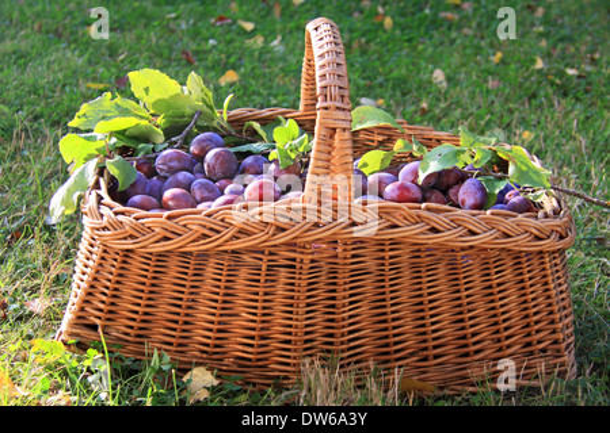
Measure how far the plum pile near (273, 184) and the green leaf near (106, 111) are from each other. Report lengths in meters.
0.21m
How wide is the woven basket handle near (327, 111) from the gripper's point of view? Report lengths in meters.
0.04m
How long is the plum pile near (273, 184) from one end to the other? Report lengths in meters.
0.40m
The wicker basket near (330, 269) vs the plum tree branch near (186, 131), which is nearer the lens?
the wicker basket
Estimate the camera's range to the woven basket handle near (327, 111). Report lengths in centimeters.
81cm
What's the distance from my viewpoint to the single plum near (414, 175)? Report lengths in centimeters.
94cm
